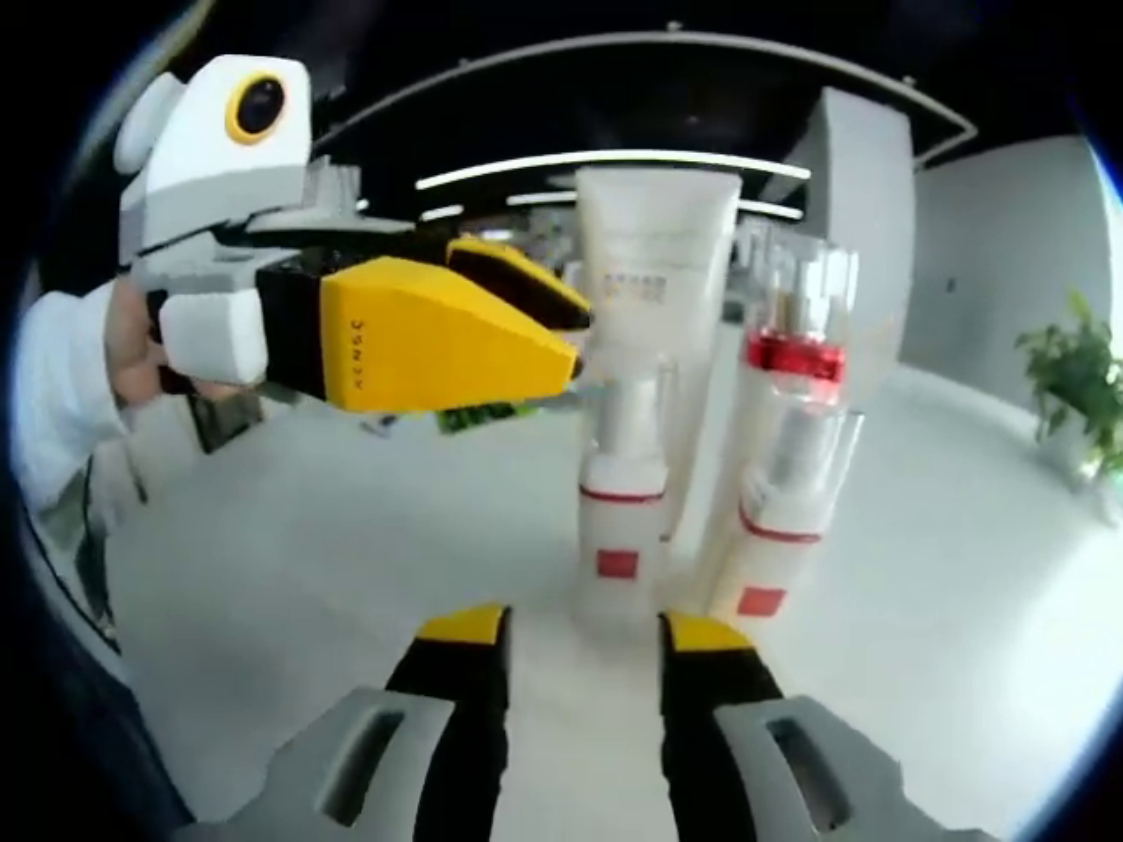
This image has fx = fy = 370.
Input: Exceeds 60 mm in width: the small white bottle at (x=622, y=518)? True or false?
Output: False
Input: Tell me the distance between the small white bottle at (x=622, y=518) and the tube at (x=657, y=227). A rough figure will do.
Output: 101 mm
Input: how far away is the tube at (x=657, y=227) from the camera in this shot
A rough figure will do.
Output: 114 mm
